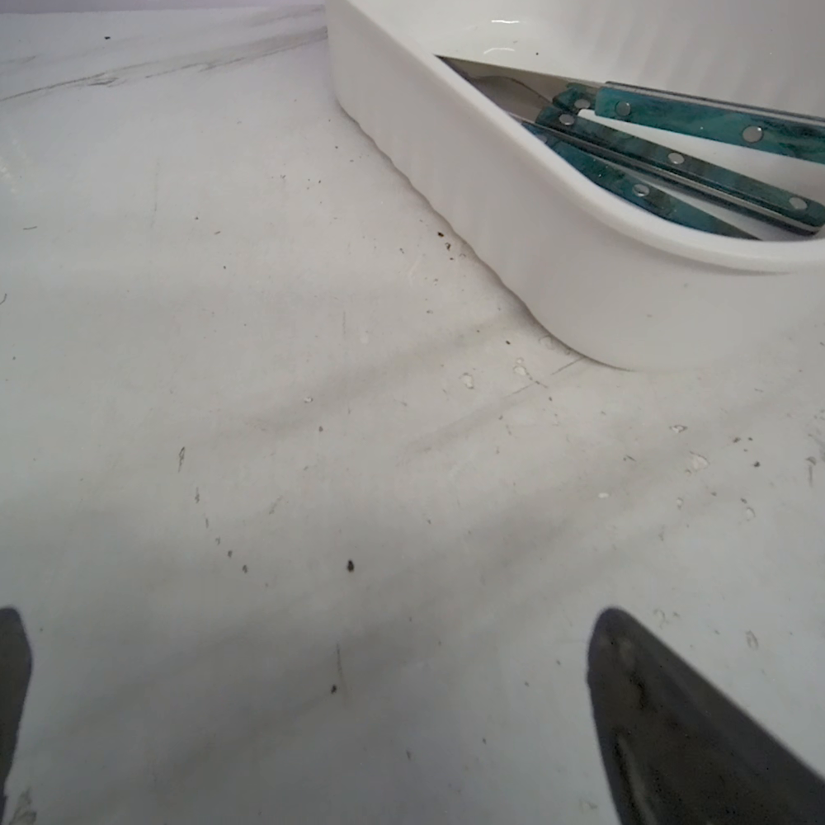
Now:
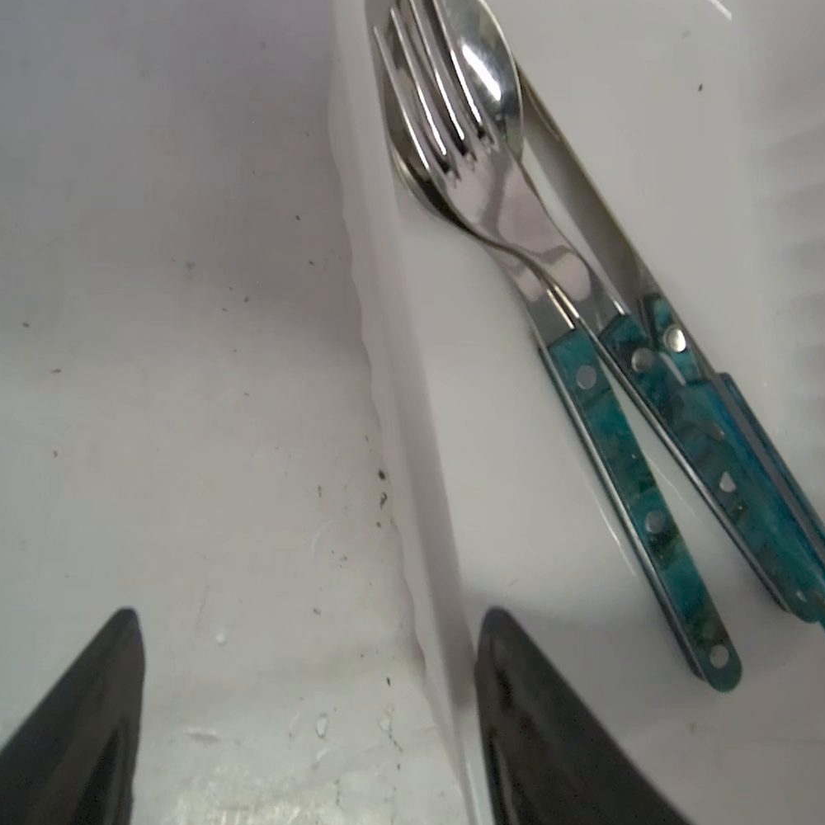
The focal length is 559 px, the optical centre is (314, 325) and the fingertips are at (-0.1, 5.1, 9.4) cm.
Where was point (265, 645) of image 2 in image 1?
[401, 338]
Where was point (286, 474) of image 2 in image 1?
[377, 247]
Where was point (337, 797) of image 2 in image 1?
[508, 429]
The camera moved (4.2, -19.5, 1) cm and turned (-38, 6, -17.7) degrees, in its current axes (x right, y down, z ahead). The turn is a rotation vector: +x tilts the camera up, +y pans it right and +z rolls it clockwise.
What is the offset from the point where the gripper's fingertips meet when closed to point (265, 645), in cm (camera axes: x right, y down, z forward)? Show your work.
Match in image 1: (401, 338)
Lens distortion: small
Without the rotation = (401, 338) rotated by (38, -6, 17.7) degrees = (410, -56)
Shift in y = -56 - 645 = -701 px
Pixels from centre = -56 - 325 = -381 px
Depth = (focal length · move down - pixels from centre · move ahead) / shift = (559 · (-19.5) - (-381) · 1) / (-701) = (-10900.5 - (-381)) / (-701) = -10519.5 / (-701) = 15.0 cm
Right of the camera ≈ -1.3 cm
Down from the camera ≈ 8.0 cm
From the fingertips = (right, down, depth) - fingertips = (-1.3, 8.0, 15.0) - (-0.1, 5.1, 9.4) = (-1.2, 2.9, 5.6) cm
Would the fingertips close on that exact spot? no
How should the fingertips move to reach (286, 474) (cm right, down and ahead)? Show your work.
Match in image 1: (377, 247)
Lens distortion: small
Without the rotation = (377, 247) rotated by (38, -6, 17.7) degrees = (432, -212)
Shift in y = -212 - 474 = -686 px
Pixels from centre = -212 - 325 = -537 px
Depth = (focal length · move down - pixels from centre · move ahead) / shift = (559 · (-19.5) - (-537) · 1) / (-686) = (-10900.5 - (-537)) / (-686) = -10363.5 / (-686) = 15.1 cm
Right of the camera ≈ -0.8 cm
Down from the camera ≈ 3.8 cm
From the fingertips = (right, down, depth) - fingertips = (-0.8, 3.8, 15.1) - (-0.1, 5.1, 9.4) = (-0.7, -1.3, 5.7) cm
Would the fingertips close on that exact spot? no
